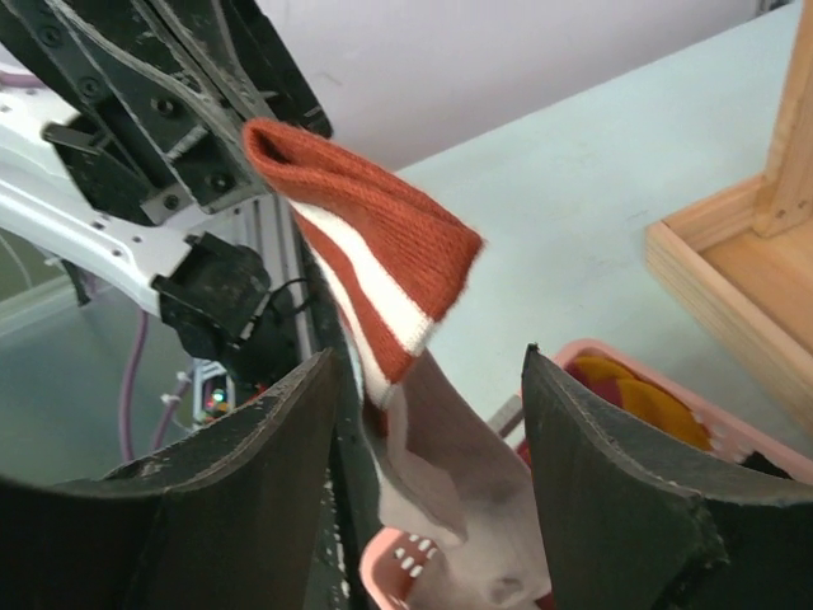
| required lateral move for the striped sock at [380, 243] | left |
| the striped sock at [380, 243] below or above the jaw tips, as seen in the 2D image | above |
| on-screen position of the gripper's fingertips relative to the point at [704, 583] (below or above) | above |
